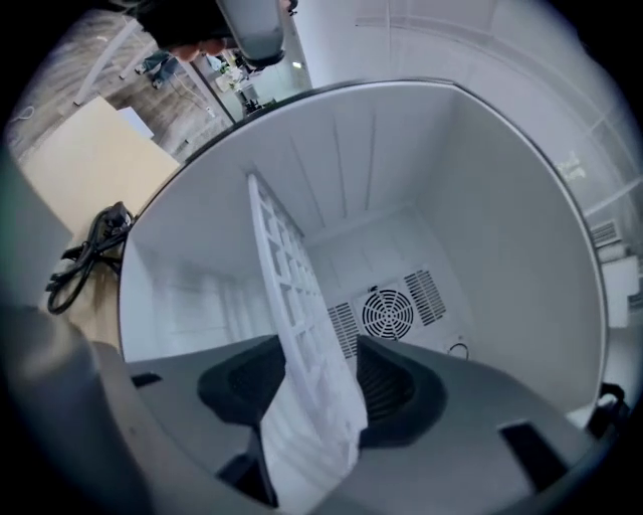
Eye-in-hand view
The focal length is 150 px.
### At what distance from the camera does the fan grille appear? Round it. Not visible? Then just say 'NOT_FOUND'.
Its depth is about 21 cm.

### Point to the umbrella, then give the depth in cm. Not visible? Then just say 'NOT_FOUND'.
NOT_FOUND

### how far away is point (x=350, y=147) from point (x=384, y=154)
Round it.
Roughly 5 cm in a straight line.

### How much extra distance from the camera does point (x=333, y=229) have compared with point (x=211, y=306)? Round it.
Looks like 7 cm.

